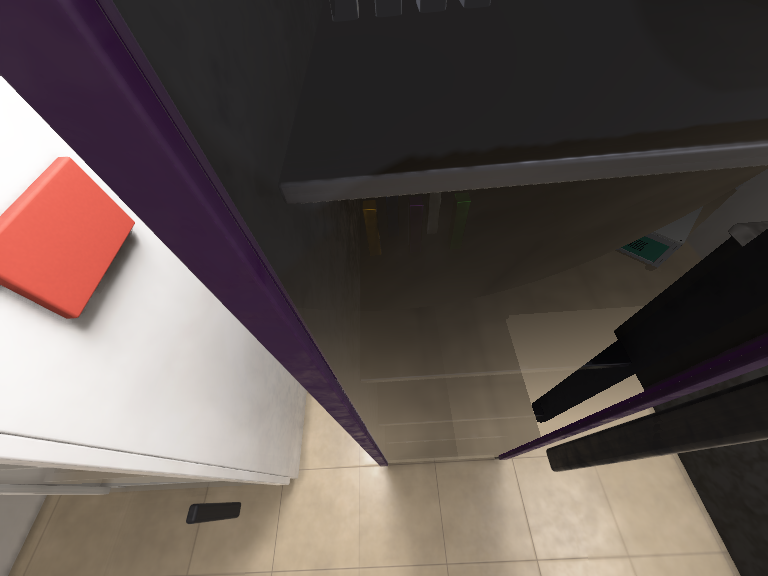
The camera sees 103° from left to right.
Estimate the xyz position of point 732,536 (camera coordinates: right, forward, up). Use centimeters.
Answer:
(149.3, 129.9, -106.4)

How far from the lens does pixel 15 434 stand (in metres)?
0.447

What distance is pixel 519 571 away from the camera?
4.380ft

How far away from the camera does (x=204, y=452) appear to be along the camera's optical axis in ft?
2.827

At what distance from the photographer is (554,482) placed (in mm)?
1507

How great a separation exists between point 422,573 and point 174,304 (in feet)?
5.024

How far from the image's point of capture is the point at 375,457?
3.724 feet

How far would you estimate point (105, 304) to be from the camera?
599 mm

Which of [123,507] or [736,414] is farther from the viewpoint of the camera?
[123,507]

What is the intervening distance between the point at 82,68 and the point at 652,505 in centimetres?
220.3

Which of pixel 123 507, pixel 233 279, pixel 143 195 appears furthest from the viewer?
pixel 123 507

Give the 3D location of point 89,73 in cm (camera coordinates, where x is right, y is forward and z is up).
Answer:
(-9.9, 10.2, 7.2)

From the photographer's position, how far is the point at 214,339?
947 mm

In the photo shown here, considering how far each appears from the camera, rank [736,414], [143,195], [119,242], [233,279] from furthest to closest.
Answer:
[119,242] > [736,414] > [233,279] > [143,195]

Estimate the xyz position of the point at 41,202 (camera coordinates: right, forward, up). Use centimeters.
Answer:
(-54.6, 48.3, 13.6)

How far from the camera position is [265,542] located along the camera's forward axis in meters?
1.450

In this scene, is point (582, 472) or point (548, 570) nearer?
point (548, 570)

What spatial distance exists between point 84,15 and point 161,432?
86.7 cm

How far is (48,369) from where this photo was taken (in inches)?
19.42

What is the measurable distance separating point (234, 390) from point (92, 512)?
4.536ft

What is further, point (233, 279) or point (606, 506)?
point (606, 506)

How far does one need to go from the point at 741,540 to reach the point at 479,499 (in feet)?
3.433

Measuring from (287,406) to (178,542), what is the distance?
0.827 metres
